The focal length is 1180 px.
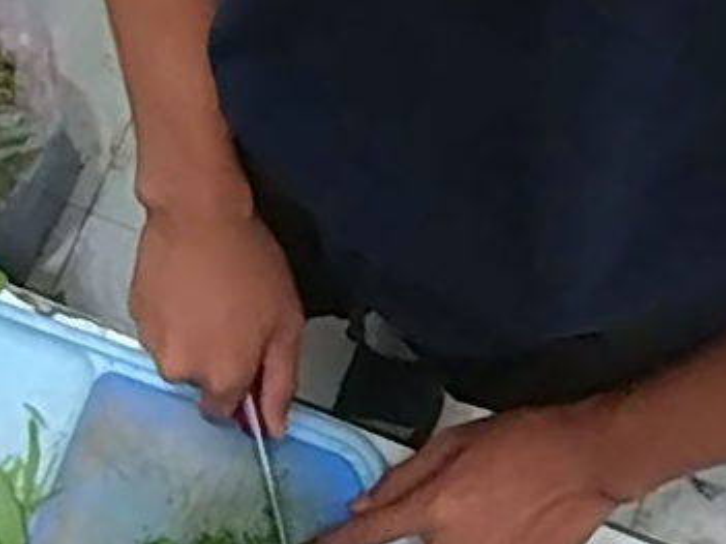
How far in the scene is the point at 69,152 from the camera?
59.13 inches

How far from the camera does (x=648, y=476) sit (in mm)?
564

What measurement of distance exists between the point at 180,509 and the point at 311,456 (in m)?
0.077

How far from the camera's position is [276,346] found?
0.606m

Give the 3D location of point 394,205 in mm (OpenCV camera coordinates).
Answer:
(13, -29, 521)

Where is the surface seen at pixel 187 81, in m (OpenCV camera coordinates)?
(-0.078, -0.084, 0.514)

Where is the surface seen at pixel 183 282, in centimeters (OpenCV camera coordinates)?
(-8.8, 0.5, 57.1)

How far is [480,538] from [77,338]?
25.6 centimetres

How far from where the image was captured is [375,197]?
52.3 cm

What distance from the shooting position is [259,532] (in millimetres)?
649

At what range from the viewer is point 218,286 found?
574 mm

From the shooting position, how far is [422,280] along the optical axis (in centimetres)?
54.5

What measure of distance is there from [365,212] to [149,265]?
0.419ft

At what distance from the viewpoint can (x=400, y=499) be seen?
61.7 cm

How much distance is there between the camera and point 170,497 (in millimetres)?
651
